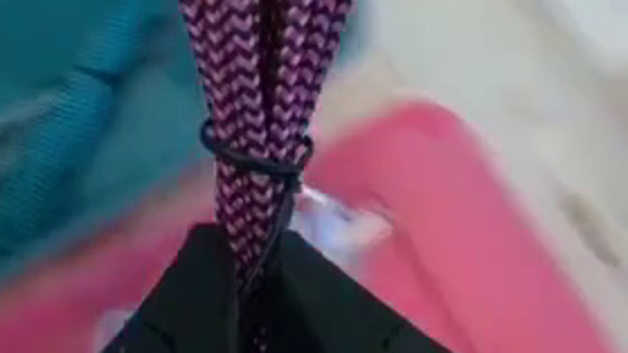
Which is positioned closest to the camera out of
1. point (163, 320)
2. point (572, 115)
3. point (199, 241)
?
point (163, 320)

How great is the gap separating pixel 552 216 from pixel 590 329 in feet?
0.152

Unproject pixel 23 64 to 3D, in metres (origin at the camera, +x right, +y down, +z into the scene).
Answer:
(-0.121, -0.047, 0.289)

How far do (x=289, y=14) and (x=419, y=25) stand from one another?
264mm

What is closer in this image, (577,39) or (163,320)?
(163,320)

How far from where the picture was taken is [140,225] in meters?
0.284

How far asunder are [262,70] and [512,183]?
0.849 ft

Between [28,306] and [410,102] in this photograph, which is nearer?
[28,306]

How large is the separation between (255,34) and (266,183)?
0.059ft

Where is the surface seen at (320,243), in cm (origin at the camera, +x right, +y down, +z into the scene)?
(0.1, 2.6, 29.7)

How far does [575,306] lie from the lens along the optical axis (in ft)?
1.049

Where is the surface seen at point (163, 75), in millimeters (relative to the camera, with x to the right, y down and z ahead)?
(-64, -43, 302)

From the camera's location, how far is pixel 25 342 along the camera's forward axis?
0.264m

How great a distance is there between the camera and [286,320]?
8.2 centimetres

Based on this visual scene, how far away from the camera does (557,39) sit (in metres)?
0.353

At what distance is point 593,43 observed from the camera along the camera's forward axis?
356 mm

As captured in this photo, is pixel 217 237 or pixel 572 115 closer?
pixel 217 237

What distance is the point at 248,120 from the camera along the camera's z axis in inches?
3.43

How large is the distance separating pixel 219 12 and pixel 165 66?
227mm

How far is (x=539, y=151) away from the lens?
1.102ft

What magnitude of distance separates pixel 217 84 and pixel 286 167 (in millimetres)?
13

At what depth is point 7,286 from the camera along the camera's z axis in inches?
10.45

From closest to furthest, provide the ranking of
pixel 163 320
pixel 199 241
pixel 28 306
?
1. pixel 163 320
2. pixel 199 241
3. pixel 28 306
